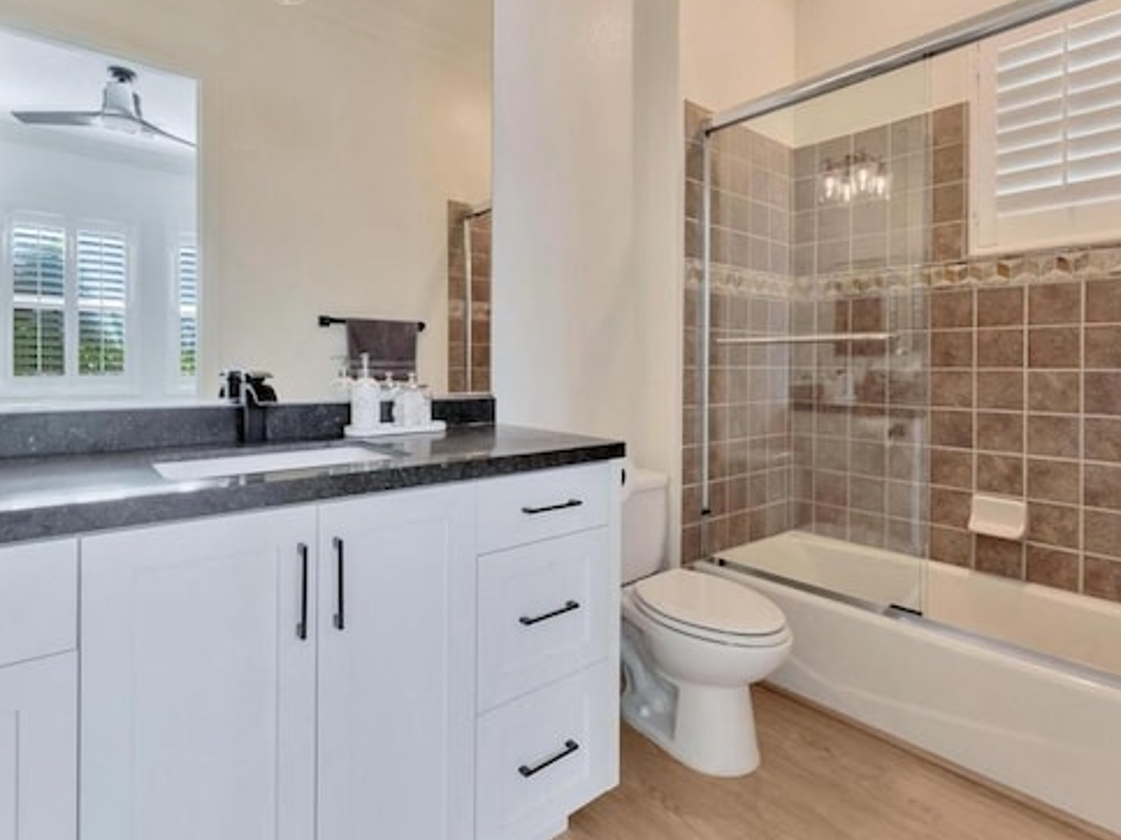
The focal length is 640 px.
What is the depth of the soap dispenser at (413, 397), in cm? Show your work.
Edge pixels: (410, 372), (410, 428)
Real span ≈ 14.3 cm
Apparent span = 428 - 372 = 56 px
Distance = focal length × real span / apparent span = 640 × 14.3 / 56 = 163.4 cm
